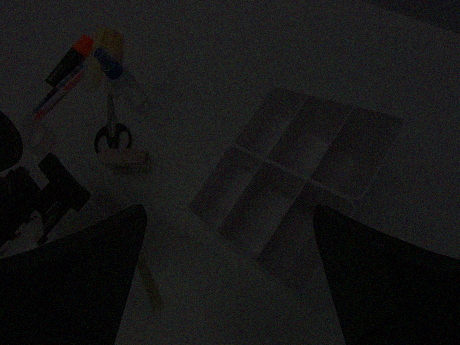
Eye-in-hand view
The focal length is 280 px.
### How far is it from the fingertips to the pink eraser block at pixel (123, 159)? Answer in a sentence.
The pink eraser block at pixel (123, 159) sits 28.6 cm from the gripper's fingertips.

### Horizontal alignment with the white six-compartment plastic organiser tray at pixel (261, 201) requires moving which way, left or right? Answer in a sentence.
Relative to the end effector, the white six-compartment plastic organiser tray at pixel (261, 201) falls on the right.

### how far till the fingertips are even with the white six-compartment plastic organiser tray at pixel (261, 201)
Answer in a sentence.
Measured along the approach axis, the fingertips are short of the white six-compartment plastic organiser tray at pixel (261, 201) by 14.1 cm.

